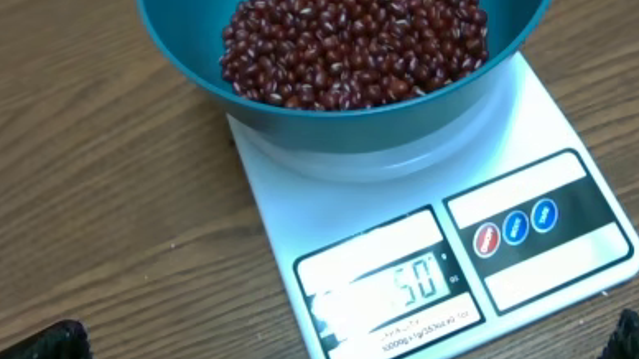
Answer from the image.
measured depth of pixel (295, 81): 23.9 cm
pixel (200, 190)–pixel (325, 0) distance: 11.5 cm
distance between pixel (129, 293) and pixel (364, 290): 11.6 cm
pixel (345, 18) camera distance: 24.8 cm
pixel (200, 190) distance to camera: 28.4 cm
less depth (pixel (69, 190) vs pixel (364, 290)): pixel (364, 290)
